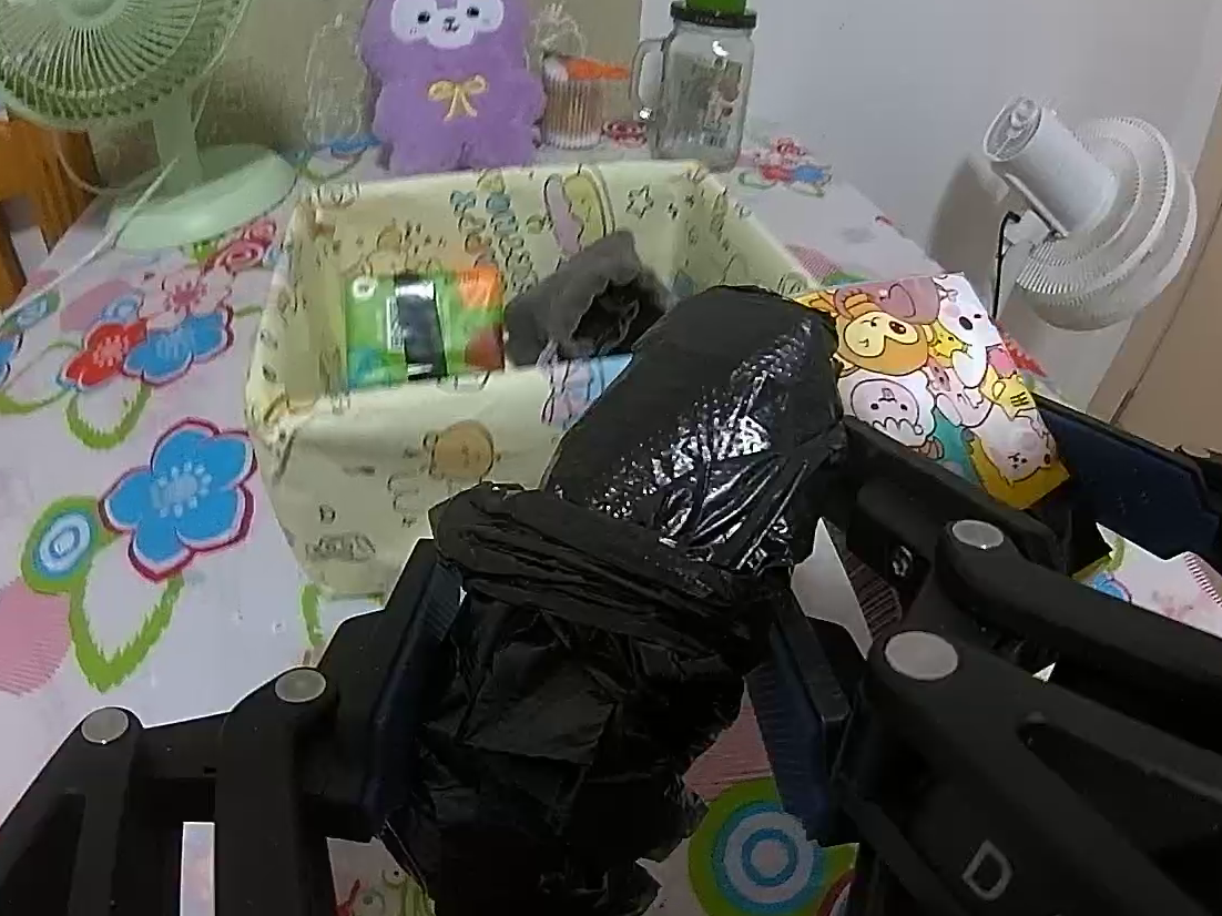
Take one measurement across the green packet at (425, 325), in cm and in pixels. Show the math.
Real size ≈ 7.1 cm
Edge pixels: (345, 333), (502, 319)
Size in the image = sqrt((502 - 345)^2 + (333 - 319)^2) = 158 px
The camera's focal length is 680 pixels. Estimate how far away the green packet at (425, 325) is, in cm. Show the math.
Depth = focal length * real size / size in the image = 680 * 7.1 / 158 = 30.6 cm
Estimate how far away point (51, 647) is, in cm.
19.9
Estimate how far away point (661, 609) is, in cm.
8.3
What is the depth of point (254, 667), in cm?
21.2
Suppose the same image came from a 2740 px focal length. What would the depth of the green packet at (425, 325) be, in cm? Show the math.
Depth = focal length * real size / size in the image = 2740 * 7.1 / 158 = 123.1 cm
